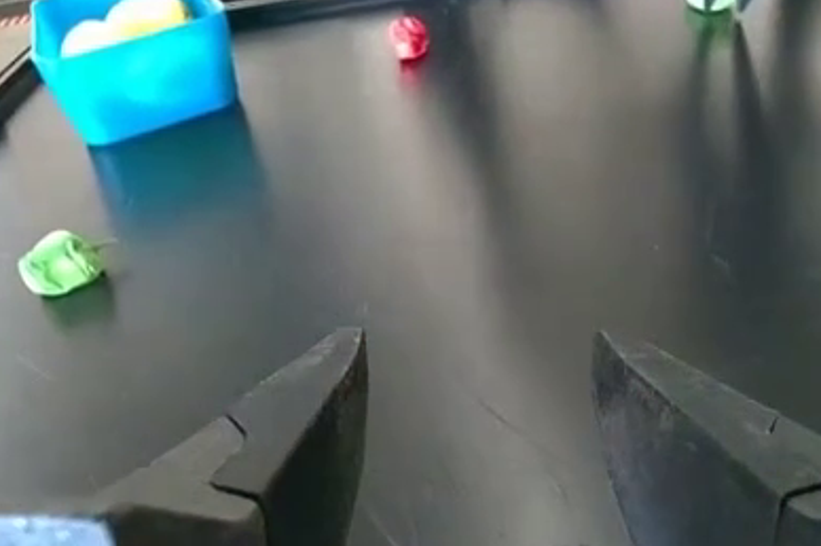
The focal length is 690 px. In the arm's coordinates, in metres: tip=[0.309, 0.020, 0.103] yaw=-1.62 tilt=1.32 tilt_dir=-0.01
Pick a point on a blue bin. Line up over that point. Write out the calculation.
Blue bin: at (132, 87)
Going straight down, the gripper lands: below the image
Offset right in the image ~ -0.209 m
Offset up in the image ~ 0.338 m
Image right, in the arm's axes = (cos(yaw), sin(yaw)) = (cos(-1.62), sin(-1.62)) = (-0.049, -0.999)
Image up, in the arm's axes = (-sin(yaw), cos(yaw)) = (0.999, -0.049)
Move = offset right * image right + offset up * image up = -0.209 * (-0.049, -0.999) + 0.338 * (0.999, -0.049) = (0.348, 0.192) m
Target = tip + move = (0.309, 0.020) + (0.348, 0.192) = (0.657, 0.212) m
Length of the move = sqrt(0.348**2 + 0.192**2) = 0.397 m
Lined up to begin with (within 0.02 m)? 0.397 >= 0.02, so no
